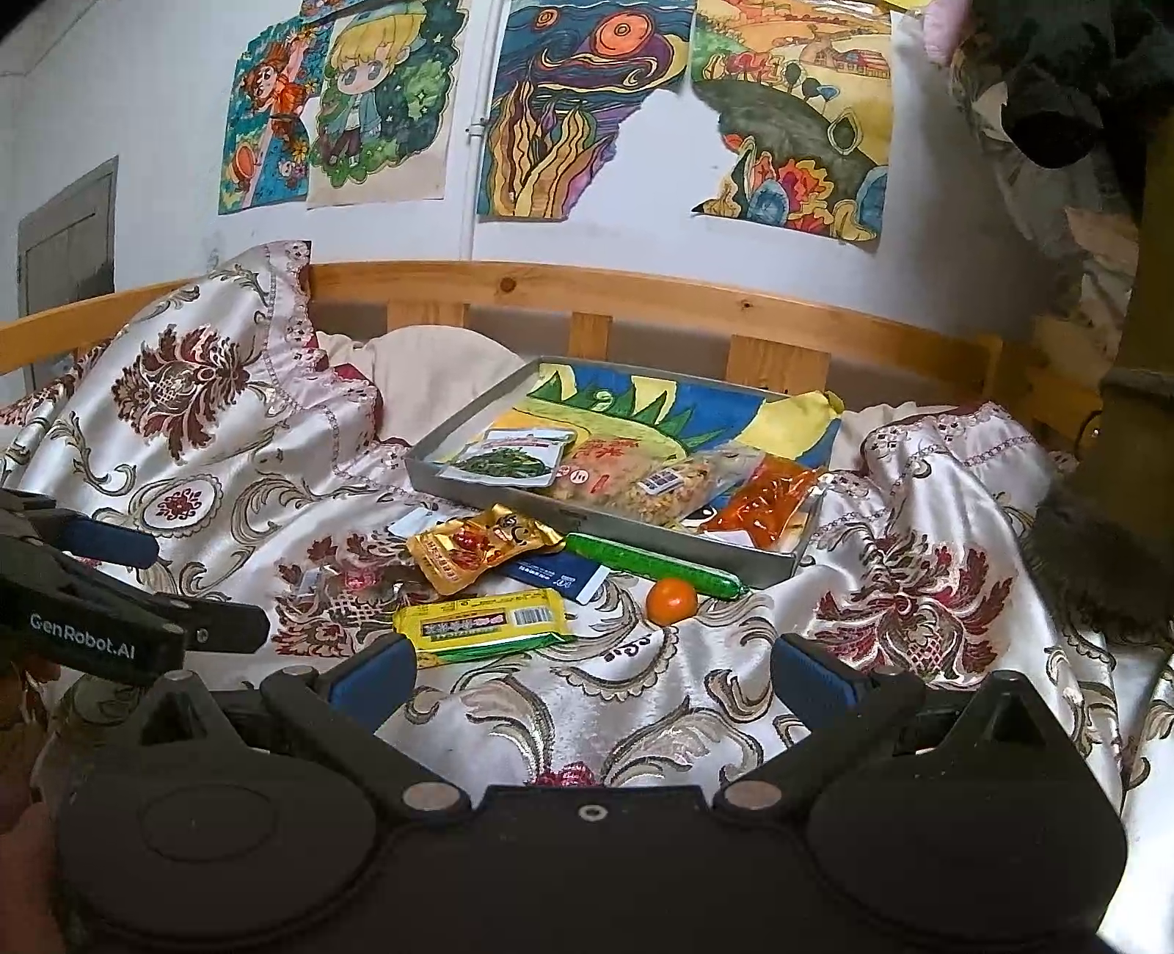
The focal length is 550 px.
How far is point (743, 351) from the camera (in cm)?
58.0
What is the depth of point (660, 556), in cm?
37.3
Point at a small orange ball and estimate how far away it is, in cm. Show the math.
Pixel: (672, 601)
Endpoints: (645, 602), (698, 602)
Apparent size = 698 − 645 = 53 px
Physical size ≈ 3.3 cm
Distance from the camera = focal length × physical size / apparent size = 550 × 3.3 / 53 = 34.2 cm
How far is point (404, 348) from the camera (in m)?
0.613
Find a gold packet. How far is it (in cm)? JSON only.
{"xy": [478, 551], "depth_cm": 37.6}
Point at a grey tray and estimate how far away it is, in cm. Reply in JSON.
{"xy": [630, 525], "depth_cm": 38.3}
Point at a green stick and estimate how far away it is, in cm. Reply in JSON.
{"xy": [652, 565], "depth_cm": 37.2}
